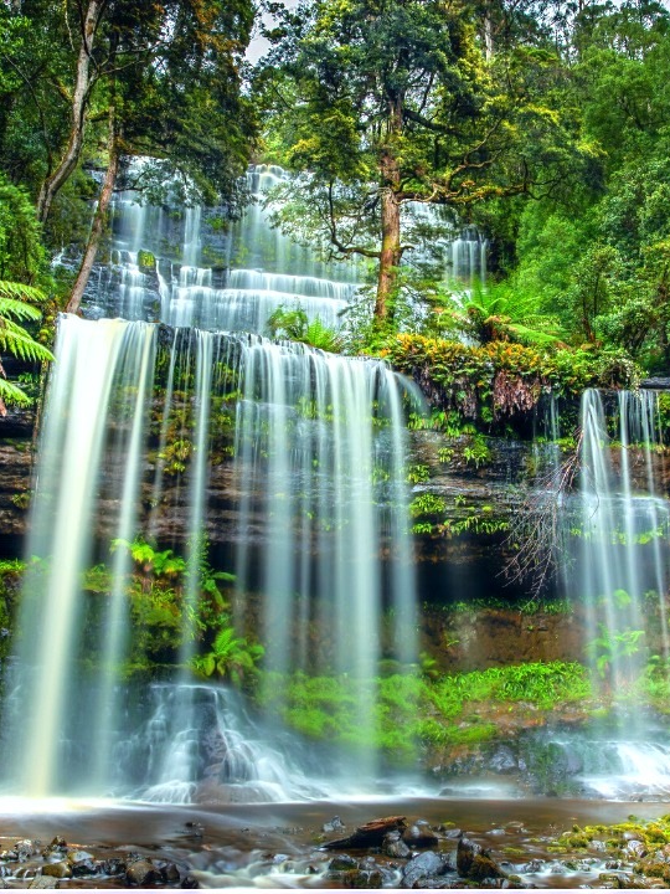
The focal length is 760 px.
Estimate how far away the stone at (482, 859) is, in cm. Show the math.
Endpoints: (457, 843), (505, 875)
True span ≈ 35.2 cm
Span in pixels = √((505 - 457)² + (875 - 843)²) = 58 px
Distance from the camera = focal length · true span / span in pixels = 760 · 35.2 / 58 = 461.2 cm
